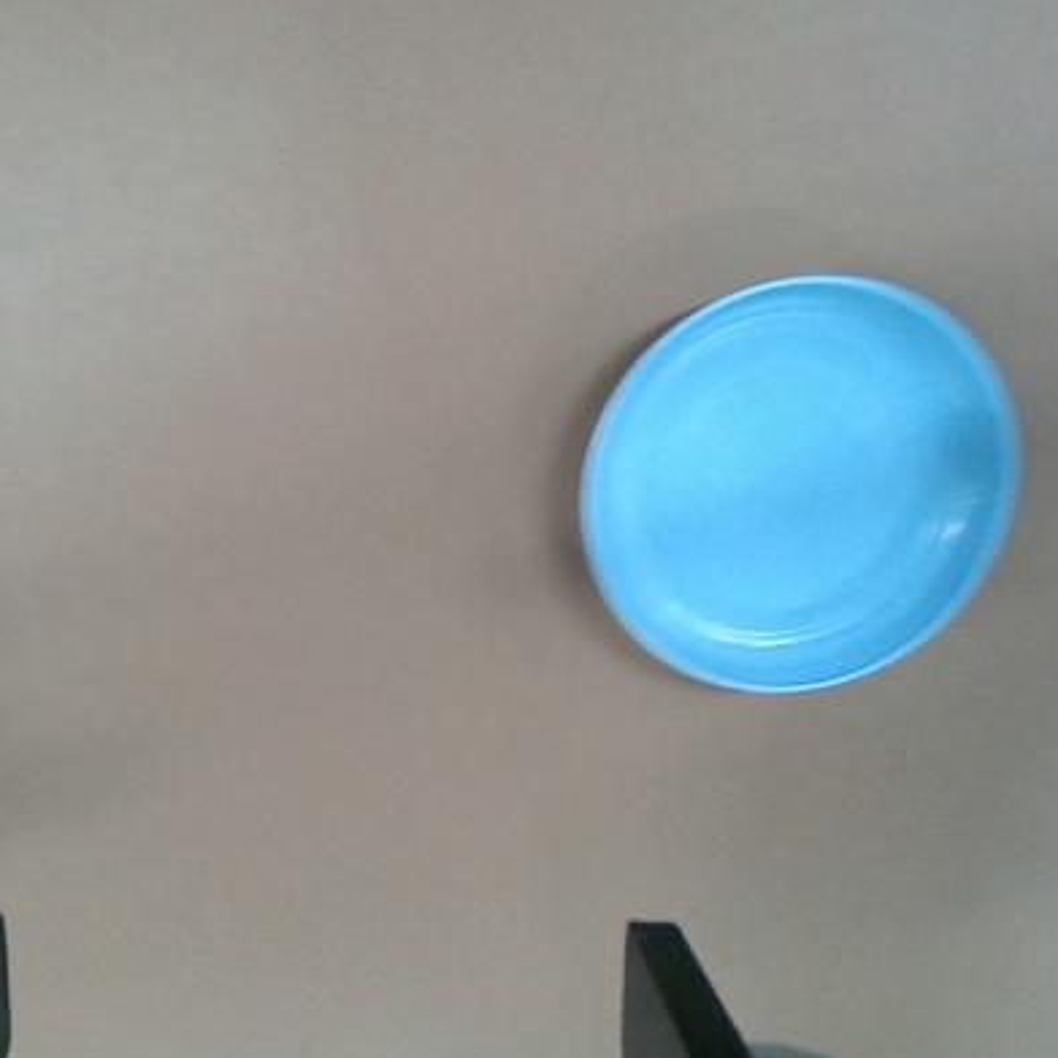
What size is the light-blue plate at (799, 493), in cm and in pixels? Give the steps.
Real size ≈ 20.3 cm
Edge pixels: (598, 585), (999, 384)
Size in the image = √((999 − 598)² + (585 − 384)²) = 449 px
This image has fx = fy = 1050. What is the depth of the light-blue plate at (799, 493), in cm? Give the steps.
Distance from the camera = focal length × real size / size in the image = 1050 × 20.3 / 449 = 47.5 cm
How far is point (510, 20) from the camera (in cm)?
45.2
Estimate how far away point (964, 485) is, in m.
0.492
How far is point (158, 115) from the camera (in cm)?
46.6
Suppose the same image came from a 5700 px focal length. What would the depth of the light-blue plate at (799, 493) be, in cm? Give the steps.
Distance from the camera = focal length × real size / size in the image = 5700 × 20.3 / 449 = 257.7 cm
